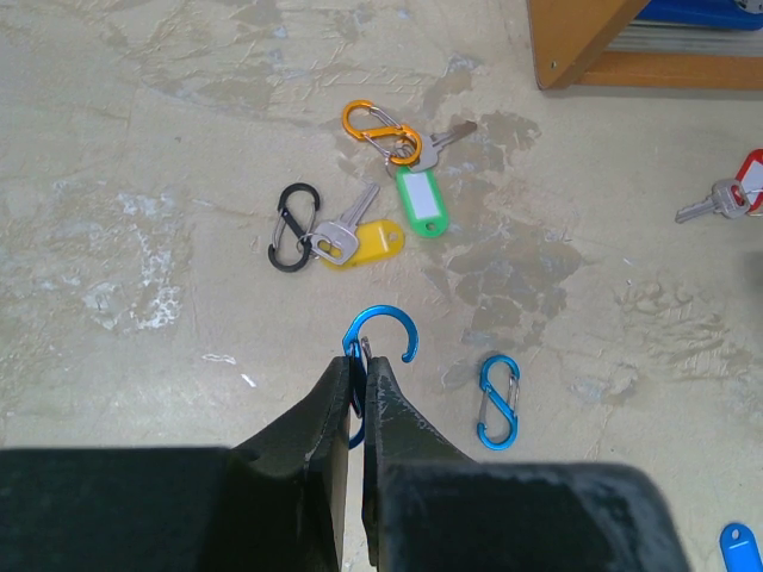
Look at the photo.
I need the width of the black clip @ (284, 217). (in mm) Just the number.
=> 18
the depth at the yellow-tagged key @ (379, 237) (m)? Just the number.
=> 0.262
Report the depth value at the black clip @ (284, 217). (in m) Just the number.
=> 0.253
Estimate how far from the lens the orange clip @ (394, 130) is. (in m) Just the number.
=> 0.267
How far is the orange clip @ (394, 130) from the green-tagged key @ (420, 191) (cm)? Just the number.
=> 3.8
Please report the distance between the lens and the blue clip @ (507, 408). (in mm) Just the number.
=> 257
